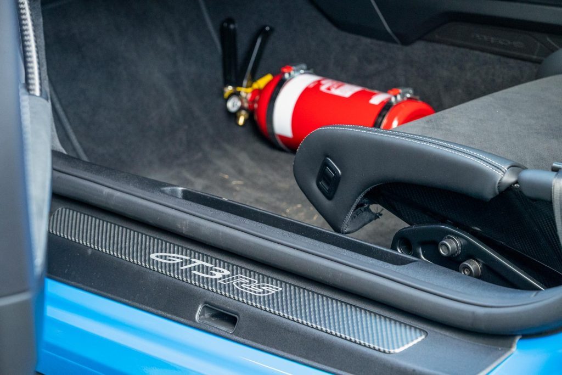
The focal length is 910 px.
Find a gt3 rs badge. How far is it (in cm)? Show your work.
Position in the image: (217, 274)
Endpoints: (150, 255), (281, 289)
Size in the image = sqrt((281 - 150)^2 + (289 - 255)^2) = 135 px
Actual size: about 14.7 cm
Depth = focal length * actual size / size in the image = 910 * 14.7 / 135 = 99.1 cm
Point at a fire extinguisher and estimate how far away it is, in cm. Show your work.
Position in the image: (307, 98)
Endpoints: (226, 80), (431, 113)
Size in the image = sqrt((431 - 226)^2 + (113 - 80)^2) = 208 px
Actual size: about 36.8 cm
Depth = focal length * actual size / size in the image = 910 * 36.8 / 208 = 161.0 cm
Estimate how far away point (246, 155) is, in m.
1.711
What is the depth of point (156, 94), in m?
1.686
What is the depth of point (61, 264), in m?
1.047
